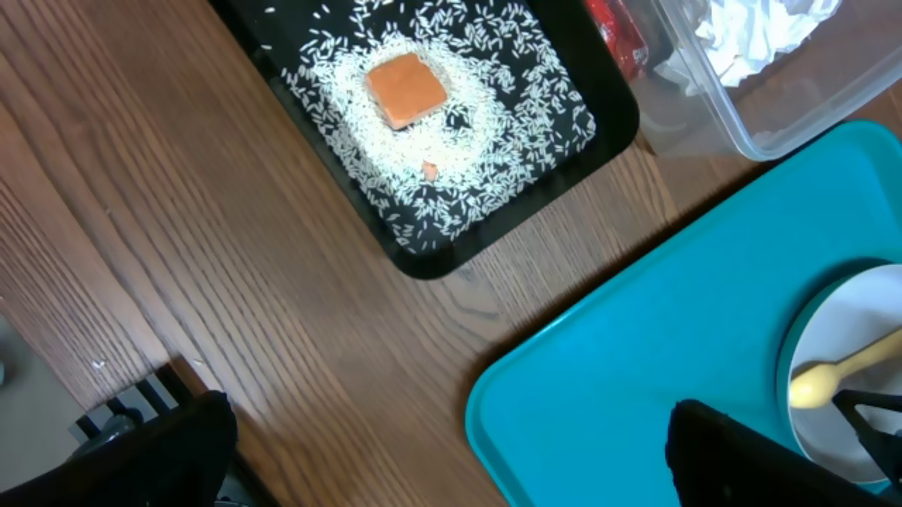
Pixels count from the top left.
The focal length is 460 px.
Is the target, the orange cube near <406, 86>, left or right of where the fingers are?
left

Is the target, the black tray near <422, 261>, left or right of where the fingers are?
left

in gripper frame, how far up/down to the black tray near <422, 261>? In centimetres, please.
down: 7.1 centimetres

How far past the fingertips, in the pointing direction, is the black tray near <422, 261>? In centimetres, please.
21.2 centimetres

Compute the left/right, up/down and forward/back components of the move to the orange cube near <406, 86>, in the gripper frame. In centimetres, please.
left: 2.8 centimetres / up: 4.2 centimetres / forward: 22.7 centimetres

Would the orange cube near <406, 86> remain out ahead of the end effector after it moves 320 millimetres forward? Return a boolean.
false

